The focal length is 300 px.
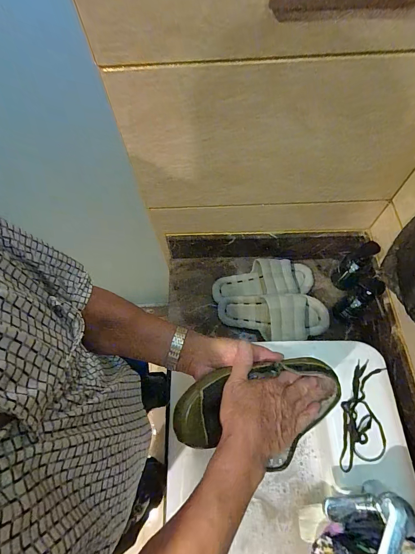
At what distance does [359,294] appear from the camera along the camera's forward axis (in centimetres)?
70.1

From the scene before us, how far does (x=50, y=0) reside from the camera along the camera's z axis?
35.1 centimetres

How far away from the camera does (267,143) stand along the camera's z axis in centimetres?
54.4

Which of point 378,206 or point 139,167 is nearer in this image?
point 139,167

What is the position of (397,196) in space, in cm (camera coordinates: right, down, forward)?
(43.6, -18.5, 68.6)

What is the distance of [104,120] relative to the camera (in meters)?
0.526

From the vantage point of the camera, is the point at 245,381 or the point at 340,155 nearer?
the point at 245,381

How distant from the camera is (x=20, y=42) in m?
0.446

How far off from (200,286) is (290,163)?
1.320 feet

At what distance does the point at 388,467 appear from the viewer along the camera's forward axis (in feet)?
1.794

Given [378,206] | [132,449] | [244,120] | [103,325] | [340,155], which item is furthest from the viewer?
[378,206]

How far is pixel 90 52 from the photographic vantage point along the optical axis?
400 mm

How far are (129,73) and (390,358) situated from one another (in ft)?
2.479

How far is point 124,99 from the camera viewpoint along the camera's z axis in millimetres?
474

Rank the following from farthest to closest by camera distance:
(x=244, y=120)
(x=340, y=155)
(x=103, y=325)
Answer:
(x=340, y=155) > (x=244, y=120) > (x=103, y=325)

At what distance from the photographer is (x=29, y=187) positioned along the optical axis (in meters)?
0.729

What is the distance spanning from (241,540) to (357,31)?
872mm

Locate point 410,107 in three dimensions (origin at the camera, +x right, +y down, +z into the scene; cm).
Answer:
(33.5, -27.9, 49.3)

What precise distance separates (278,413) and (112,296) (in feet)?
0.989

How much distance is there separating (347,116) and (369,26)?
0.378 feet

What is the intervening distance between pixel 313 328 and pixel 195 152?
1.639ft

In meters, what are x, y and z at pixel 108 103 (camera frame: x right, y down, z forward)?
(-0.159, -0.280, 0.483)

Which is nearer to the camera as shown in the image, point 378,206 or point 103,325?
point 103,325
